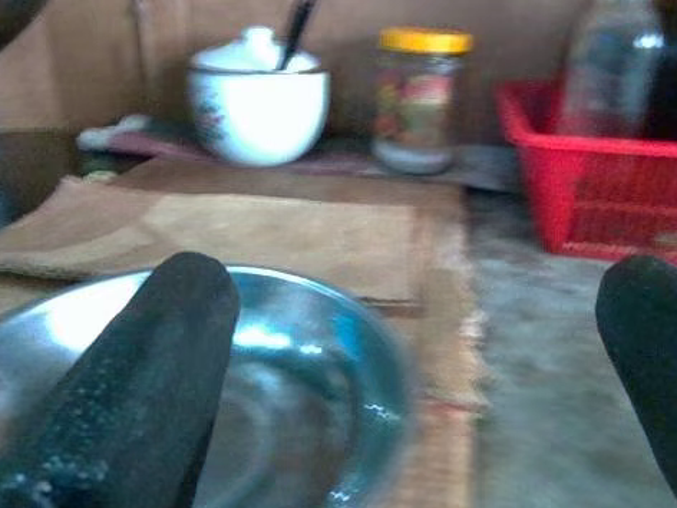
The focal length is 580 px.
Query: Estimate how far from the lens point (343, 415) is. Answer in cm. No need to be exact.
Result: Looks like 22 cm.
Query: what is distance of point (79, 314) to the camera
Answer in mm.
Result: It's 236 mm away.
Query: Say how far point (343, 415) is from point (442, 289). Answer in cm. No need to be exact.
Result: They're about 11 cm apart.
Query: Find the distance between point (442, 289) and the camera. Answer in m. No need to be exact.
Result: Point (442, 289) sits about 0.30 m away.
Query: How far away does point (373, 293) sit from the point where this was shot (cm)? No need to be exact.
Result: The depth is 30 cm.
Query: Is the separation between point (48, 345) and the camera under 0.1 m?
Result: No
